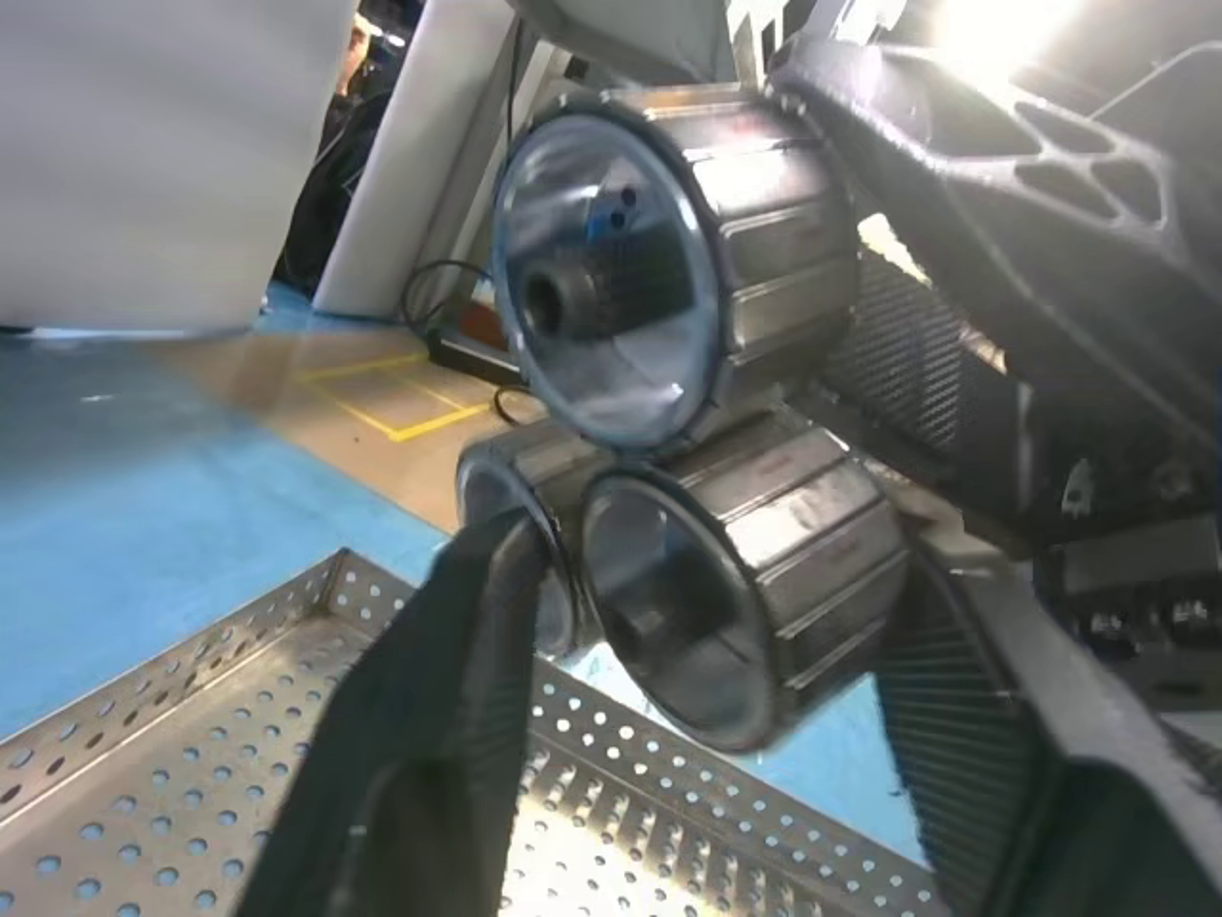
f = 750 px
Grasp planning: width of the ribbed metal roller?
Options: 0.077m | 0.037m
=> 0.037m
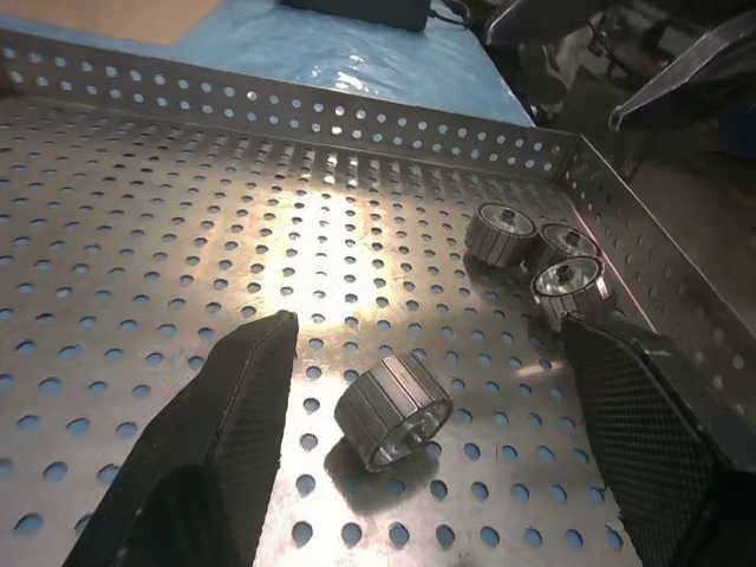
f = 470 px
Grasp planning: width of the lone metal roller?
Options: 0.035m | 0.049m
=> 0.035m
